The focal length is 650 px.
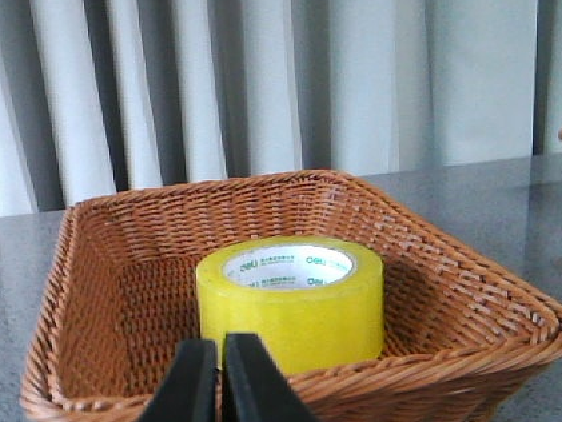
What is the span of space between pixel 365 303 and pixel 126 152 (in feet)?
1.569

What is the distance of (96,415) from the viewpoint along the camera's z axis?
232mm

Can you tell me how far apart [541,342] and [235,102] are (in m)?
0.546

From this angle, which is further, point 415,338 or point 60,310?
point 415,338

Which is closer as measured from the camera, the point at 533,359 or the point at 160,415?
the point at 160,415

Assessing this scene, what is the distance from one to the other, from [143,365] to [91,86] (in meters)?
0.432

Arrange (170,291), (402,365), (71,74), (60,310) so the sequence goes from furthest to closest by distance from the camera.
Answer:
(71,74) → (170,291) → (60,310) → (402,365)

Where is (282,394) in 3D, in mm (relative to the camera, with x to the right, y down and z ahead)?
(0, 25, 91)

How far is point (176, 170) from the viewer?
0.781 m

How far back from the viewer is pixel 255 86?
0.755 m

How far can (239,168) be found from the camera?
801mm

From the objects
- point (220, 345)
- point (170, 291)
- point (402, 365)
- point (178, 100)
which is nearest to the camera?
point (402, 365)

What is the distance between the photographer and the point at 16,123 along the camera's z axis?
710 millimetres

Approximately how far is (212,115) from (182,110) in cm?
3.7

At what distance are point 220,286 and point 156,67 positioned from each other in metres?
0.438

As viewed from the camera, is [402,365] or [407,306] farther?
[407,306]

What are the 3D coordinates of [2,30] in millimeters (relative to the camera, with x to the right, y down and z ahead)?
(-297, -193, 683)

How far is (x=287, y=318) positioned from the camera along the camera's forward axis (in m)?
0.337

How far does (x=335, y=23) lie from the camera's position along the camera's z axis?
2.486ft

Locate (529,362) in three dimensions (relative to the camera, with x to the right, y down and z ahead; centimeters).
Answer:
(9.7, 6.0, 26.8)

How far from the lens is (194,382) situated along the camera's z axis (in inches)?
3.76

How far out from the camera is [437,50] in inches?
31.53

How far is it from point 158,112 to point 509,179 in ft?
1.320
